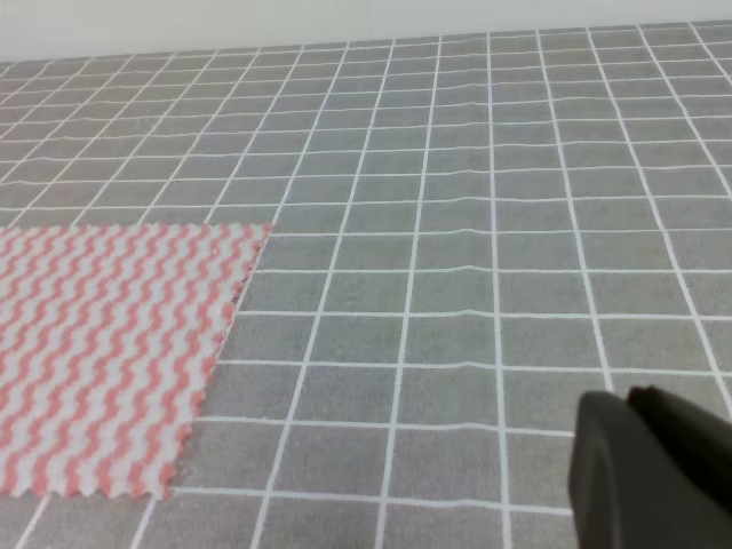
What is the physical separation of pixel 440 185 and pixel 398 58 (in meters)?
0.262

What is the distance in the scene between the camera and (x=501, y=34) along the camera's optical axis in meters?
0.701

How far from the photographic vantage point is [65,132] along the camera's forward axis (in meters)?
0.615

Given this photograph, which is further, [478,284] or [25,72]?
[25,72]

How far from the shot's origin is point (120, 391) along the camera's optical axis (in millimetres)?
337

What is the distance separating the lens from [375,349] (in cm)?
34.3

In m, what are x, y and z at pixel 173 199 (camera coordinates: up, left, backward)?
(0.068, 0.127, -0.493)

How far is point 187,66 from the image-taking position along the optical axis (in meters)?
0.720

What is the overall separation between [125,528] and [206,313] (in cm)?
13.4

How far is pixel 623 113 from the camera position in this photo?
527 mm

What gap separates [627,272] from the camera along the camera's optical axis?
37.2cm

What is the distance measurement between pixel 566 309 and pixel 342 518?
0.161 metres

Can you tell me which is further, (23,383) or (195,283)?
(195,283)

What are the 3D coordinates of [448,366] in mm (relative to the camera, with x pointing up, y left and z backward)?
(-34, -45, -328)

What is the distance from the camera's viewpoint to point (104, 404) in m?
0.332

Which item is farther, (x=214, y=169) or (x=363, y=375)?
(x=214, y=169)

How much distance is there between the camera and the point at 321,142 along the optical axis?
1.787ft

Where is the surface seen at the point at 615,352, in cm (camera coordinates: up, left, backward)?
(-2.7, -12.2, -32.4)

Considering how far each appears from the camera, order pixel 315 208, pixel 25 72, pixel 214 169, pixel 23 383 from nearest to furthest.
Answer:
pixel 23 383 < pixel 315 208 < pixel 214 169 < pixel 25 72

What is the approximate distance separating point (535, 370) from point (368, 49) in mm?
483

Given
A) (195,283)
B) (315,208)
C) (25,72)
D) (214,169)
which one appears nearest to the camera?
(195,283)

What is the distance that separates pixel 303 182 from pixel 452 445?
0.854 ft

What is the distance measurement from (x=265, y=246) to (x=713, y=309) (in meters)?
0.249
